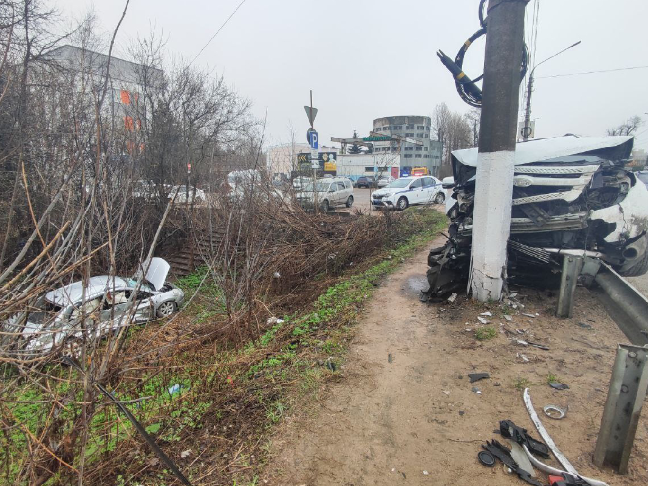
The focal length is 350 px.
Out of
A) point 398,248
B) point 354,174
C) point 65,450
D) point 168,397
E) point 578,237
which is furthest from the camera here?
point 354,174

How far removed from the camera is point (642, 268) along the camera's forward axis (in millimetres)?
5284

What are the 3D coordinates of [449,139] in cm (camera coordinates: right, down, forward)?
(2162, -1787, 6052)

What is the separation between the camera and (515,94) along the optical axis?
4.74 metres

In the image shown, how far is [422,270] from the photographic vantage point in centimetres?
735

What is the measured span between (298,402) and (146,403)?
131 centimetres

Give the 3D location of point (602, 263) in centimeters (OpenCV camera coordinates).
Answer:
(311, 23, 397)

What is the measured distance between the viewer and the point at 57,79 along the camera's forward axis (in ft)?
24.6

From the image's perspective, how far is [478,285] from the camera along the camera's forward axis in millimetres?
5017

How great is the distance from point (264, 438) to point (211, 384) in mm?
879

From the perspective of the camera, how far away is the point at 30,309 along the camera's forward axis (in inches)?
71.6

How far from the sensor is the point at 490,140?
4.74 m

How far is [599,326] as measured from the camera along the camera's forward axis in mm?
4329

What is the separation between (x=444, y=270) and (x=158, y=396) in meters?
4.13

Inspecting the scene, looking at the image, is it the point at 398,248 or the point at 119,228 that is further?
the point at 398,248

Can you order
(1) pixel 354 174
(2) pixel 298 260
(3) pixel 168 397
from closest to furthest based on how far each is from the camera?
1. (3) pixel 168 397
2. (2) pixel 298 260
3. (1) pixel 354 174

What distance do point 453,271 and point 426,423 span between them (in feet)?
9.80

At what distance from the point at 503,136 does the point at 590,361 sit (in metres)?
2.83

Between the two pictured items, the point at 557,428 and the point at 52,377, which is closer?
the point at 52,377

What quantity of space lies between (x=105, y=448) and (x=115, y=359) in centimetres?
64

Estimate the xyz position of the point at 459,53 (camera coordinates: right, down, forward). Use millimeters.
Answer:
(2275, -3188, 5914)

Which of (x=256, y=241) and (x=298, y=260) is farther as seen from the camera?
(x=298, y=260)

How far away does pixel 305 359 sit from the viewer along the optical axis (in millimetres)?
3853
